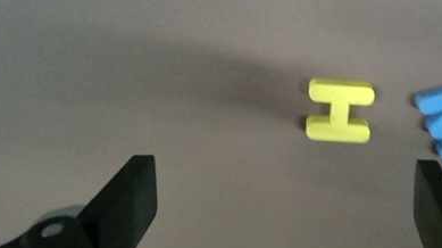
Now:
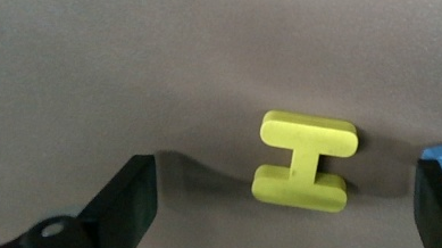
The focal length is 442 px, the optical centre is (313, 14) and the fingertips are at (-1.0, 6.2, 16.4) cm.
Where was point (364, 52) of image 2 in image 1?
[367, 31]
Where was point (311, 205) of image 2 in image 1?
[346, 139]
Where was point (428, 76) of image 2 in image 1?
[416, 46]
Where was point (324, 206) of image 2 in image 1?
[355, 139]
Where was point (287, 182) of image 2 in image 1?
[329, 125]
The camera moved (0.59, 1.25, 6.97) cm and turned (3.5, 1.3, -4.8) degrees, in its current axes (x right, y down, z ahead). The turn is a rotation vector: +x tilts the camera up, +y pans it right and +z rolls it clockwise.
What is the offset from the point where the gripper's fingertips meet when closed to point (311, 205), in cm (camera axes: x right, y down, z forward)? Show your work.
Same point in image 1: (346, 139)
Lens distortion: small
Corrected for the turn = (346, 139) rotated by (-3.5, -1.3, 4.8) degrees = (325, 170)
Disparity in y = 170 - 205 = -35 px
Pixels from centre = 170 - 14 = 156 px
Depth = (focal length * move down - pixels from centre * move ahead) / disparity = (442 * 1.25 - 156 * 6.97) / (-35) = (552.5 - 1087.32) / (-35) = -534.82 / (-35) = 15.3 cm
Right of the camera = (x - centre x) * depth / focal length = (311 - 313) * 15.3 / 442 = -0.1 cm
Down from the camera = (y - centre y) * depth / focal length = (205 - 14) * 15.3 / 442 = 6.6 cm
From the fingertips = (right, down, depth) - fingertips = (-0.1, 6.6, 15.3) - (-1.0, 6.2, 16.4) = (0.9, 0.4, -1.1) cm
Would closing now pinch that exact spot? yes
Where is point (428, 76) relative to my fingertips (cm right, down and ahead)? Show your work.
Same point in image 1: (416, 46)
Lens distortion: small
Corrected for the turn = (416, 46) rotated by (-3.5, -1.3, 4.8) degrees = (402, 81)
Disparity in x = 402 - 428 = -26 px
Pixels from centre = 402 - 313 = 89 px
Depth = (focal length * move right - pixels from centre * move ahead) / disparity = (442 * 0.59 - 89 * 6.97) / (-26) = (260.78 - 620.33) / (-26) = -359.55 / (-26) = 13.8 cm
Right of the camera = (x - centre x) * depth / focal length = (428 - 313) * 13.8 / 442 = 3.6 cm
Down from the camera = (y - centre y) * depth / focal length = (76 - 14) * 13.8 / 442 = 1.9 cm
From the fingertips = (right, down, depth) - fingertips = (3.6, 1.9, 13.8) - (-1.0, 6.2, 16.4) = (4.6, -4.3, -2.6) cm
Would closing now pinch that exact spot? no
